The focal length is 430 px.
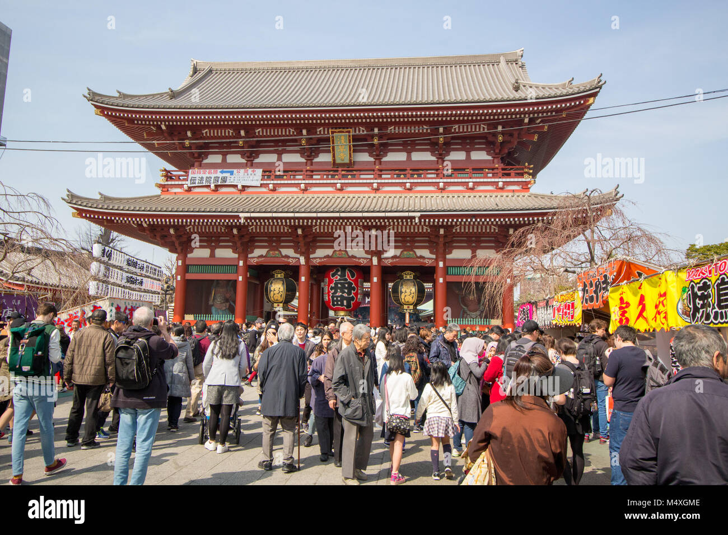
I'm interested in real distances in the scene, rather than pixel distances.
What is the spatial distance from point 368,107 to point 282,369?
12.3m

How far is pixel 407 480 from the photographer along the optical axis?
209 inches

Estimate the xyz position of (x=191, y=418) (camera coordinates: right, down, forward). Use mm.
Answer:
(-3324, 2924, 8273)

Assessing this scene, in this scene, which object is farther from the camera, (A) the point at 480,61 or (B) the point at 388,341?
(A) the point at 480,61

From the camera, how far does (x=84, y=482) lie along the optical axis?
16.5ft

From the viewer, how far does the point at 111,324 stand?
26.5ft

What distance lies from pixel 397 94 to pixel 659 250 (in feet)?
41.6

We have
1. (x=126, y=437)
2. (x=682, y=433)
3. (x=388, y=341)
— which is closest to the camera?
(x=682, y=433)

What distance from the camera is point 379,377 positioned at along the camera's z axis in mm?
7621

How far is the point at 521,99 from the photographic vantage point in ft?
48.5

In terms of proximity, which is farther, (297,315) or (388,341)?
(297,315)

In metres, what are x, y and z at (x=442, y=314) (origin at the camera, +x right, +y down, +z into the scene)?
(2.78, 1.67, 15.27)

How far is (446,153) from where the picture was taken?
55.5ft

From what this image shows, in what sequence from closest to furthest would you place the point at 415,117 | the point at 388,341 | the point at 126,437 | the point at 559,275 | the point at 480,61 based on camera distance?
1. the point at 126,437
2. the point at 388,341
3. the point at 559,275
4. the point at 415,117
5. the point at 480,61

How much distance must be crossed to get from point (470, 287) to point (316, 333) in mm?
8248

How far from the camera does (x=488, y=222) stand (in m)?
14.5

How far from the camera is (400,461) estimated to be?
18.9ft

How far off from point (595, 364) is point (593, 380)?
0.26 meters

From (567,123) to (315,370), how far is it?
1451cm

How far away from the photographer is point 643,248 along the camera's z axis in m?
12.0

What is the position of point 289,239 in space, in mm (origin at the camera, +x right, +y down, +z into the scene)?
(-2935, -1088, 16828)

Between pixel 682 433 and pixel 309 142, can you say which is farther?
pixel 309 142

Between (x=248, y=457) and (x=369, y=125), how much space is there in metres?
13.5
